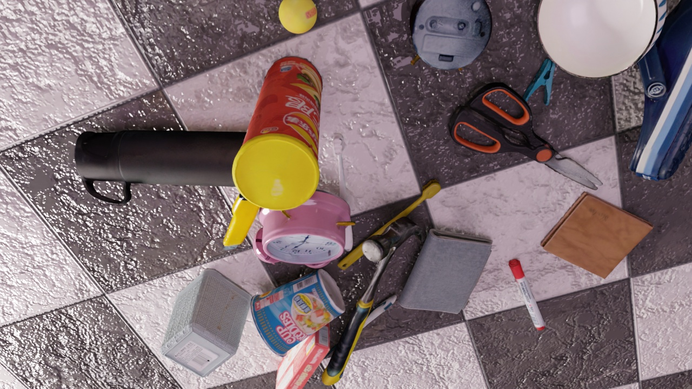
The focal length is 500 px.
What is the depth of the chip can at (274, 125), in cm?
49.4
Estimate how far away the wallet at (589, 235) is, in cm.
69.1
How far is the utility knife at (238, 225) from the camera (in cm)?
64.1
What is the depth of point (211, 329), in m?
0.66
